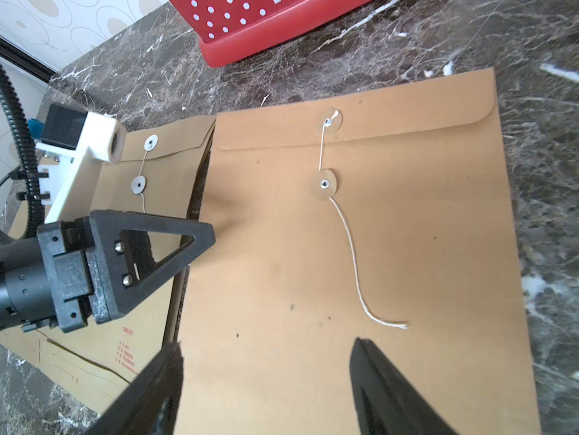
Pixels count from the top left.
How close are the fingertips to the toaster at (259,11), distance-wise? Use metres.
0.289
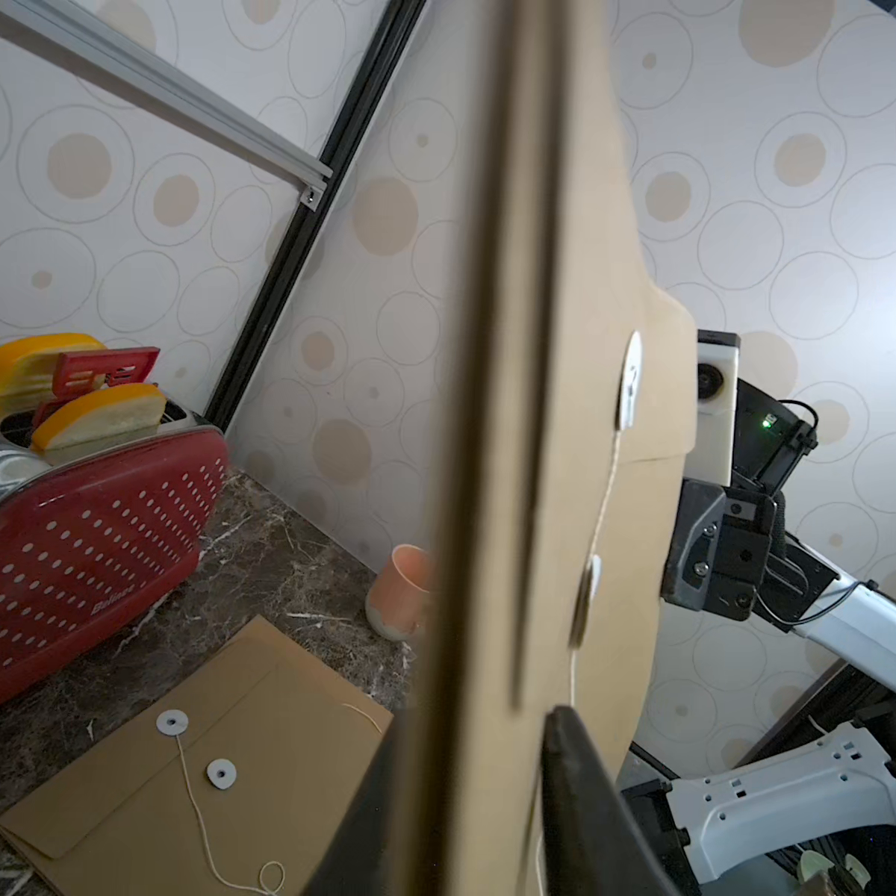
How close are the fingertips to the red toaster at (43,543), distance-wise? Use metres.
0.377
